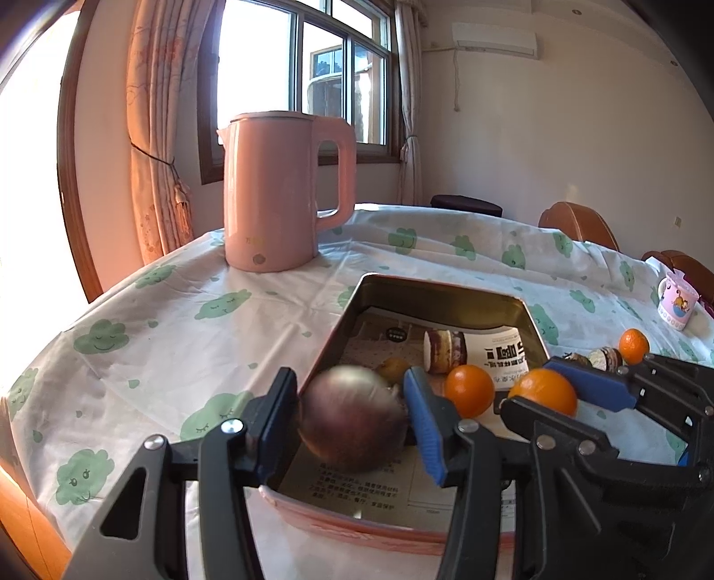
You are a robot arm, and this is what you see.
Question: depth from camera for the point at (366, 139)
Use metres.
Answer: Maybe 1.808 metres.

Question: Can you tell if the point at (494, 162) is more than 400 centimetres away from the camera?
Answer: No

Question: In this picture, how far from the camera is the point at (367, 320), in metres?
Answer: 0.250 metres.

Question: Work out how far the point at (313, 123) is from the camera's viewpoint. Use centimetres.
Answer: About 29.5 centimetres.

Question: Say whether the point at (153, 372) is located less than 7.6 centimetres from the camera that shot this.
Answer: No

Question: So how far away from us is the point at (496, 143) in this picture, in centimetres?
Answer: About 184.5 centimetres.

